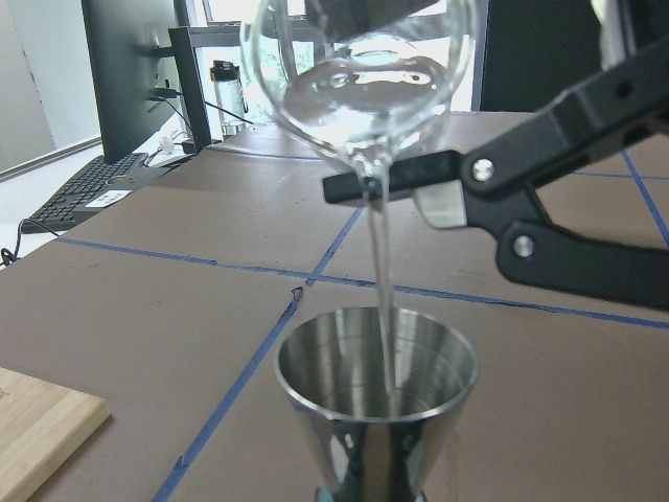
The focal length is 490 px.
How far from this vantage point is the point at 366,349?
8.62 inches

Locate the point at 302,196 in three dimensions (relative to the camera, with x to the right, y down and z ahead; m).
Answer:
(-0.052, -0.093, 0.783)

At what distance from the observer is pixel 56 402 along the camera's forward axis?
1.274 ft

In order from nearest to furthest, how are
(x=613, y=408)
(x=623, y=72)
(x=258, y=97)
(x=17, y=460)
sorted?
(x=623, y=72) < (x=258, y=97) < (x=17, y=460) < (x=613, y=408)

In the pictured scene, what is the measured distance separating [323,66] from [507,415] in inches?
13.27

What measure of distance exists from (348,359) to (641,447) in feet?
0.86

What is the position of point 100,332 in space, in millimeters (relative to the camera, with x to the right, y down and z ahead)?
(-239, 80, 497)

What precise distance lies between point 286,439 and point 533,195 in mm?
310

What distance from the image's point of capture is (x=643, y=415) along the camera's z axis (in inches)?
14.48

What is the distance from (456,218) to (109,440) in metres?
0.36

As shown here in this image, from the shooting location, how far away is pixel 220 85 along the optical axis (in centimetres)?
124.8

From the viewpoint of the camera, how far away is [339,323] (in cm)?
21.7

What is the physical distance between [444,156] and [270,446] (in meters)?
0.31

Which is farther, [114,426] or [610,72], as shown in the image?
[114,426]

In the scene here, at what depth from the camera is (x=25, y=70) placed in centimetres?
194.7

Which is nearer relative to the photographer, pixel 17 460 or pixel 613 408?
pixel 17 460

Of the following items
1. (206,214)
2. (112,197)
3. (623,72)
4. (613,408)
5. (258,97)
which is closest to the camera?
(623,72)

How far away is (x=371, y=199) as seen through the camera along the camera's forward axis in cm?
12.8

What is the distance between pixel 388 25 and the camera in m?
0.12

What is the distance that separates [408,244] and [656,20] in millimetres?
528

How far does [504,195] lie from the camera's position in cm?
11.4

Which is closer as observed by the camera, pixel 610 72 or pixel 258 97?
pixel 610 72

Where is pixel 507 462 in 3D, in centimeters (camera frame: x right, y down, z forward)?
(12.1, 14.6, 34.0)
